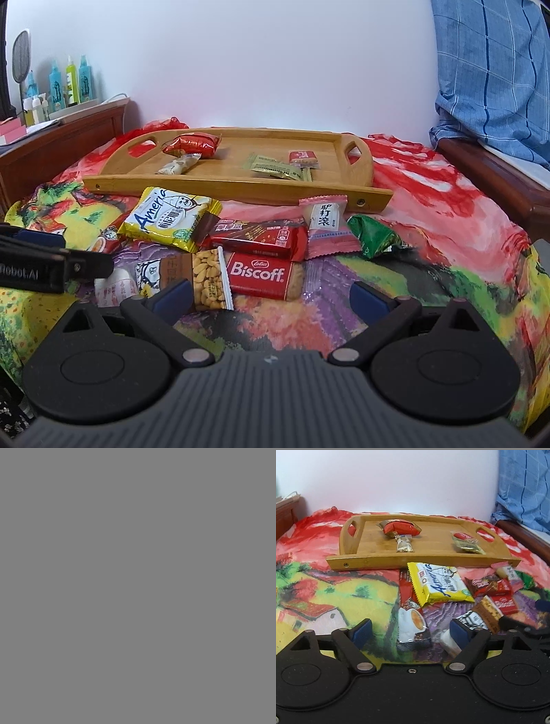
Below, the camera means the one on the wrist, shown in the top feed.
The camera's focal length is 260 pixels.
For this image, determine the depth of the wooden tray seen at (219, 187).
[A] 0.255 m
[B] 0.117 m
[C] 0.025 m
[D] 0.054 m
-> [A] 0.255 m
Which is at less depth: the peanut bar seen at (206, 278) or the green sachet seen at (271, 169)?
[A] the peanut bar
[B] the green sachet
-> [A] the peanut bar
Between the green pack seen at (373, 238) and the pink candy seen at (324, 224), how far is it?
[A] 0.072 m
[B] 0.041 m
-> [B] 0.041 m
